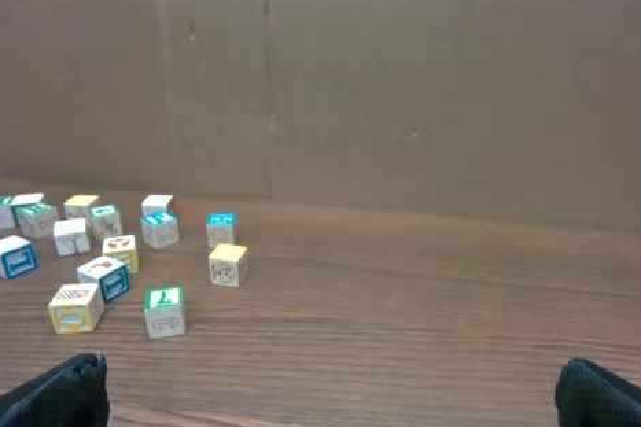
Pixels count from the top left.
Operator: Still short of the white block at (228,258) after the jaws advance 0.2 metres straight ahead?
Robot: yes
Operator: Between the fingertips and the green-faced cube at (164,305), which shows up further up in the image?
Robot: In the image, the green-faced cube at (164,305) appears further up.
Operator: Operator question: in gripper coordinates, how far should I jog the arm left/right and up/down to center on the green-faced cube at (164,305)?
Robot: Shift 0.151 metres left and 0.148 metres down.
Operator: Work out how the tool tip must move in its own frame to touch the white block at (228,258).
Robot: You'd move 0.117 metres left, 0.149 metres down and 0.310 metres forward.
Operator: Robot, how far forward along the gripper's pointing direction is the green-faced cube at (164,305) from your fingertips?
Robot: 0.231 metres.
